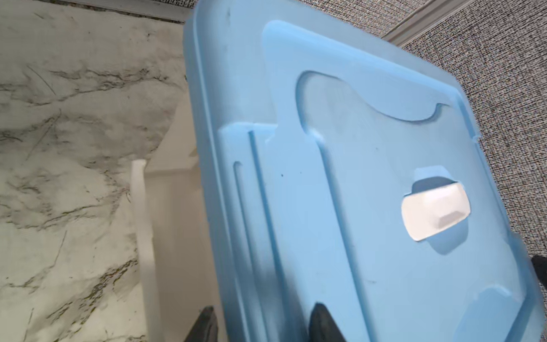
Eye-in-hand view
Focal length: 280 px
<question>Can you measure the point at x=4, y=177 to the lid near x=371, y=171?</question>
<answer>24.4 cm</answer>
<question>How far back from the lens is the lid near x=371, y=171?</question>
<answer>16.2 cm</answer>
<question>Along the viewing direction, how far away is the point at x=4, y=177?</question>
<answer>19.0 cm</answer>
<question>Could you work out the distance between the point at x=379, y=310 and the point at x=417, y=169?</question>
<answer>10.3 cm</answer>
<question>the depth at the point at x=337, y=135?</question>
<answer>14.9 cm</answer>
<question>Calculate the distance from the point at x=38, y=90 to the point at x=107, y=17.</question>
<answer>9.9 cm</answer>
